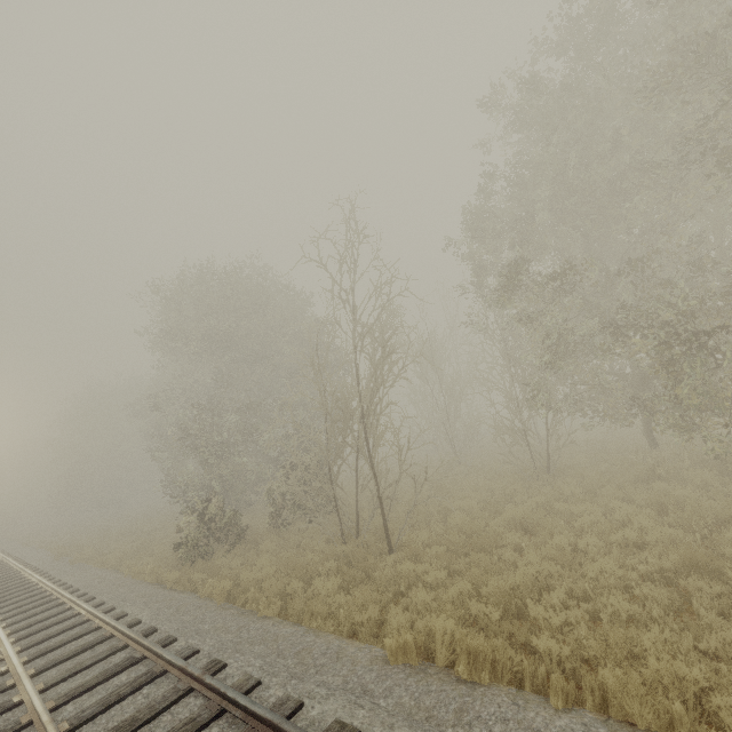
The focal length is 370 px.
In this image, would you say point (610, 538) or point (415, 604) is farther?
point (610, 538)

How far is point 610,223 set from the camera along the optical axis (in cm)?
1463

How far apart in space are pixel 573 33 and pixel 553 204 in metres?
5.48

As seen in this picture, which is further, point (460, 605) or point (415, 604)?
point (415, 604)

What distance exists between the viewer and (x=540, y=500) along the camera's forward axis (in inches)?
434

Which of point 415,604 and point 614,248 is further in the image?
point 614,248

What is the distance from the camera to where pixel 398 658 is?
539cm

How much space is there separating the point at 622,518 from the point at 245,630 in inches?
349

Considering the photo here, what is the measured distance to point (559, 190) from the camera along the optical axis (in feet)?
43.5

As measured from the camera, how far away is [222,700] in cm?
497

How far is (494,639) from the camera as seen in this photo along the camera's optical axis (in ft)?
16.9

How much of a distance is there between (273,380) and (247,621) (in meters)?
16.2

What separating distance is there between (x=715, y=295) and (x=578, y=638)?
33.1 feet

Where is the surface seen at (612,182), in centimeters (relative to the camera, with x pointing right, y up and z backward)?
(823, 613, -1223)

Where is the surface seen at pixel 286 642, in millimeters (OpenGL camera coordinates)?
(-1411, -4903, -6496)

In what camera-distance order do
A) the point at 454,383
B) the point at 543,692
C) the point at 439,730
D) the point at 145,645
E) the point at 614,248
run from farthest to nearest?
the point at 454,383 > the point at 614,248 > the point at 145,645 > the point at 543,692 > the point at 439,730

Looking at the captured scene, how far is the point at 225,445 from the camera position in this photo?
19047 millimetres

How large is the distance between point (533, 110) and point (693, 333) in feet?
33.9

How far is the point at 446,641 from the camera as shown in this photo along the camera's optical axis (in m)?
5.51

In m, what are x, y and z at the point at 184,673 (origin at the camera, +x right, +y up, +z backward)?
(-2.86, -4.85, -5.78)

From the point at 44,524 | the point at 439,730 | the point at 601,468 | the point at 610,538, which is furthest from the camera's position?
the point at 44,524

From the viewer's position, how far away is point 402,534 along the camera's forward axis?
11344 millimetres
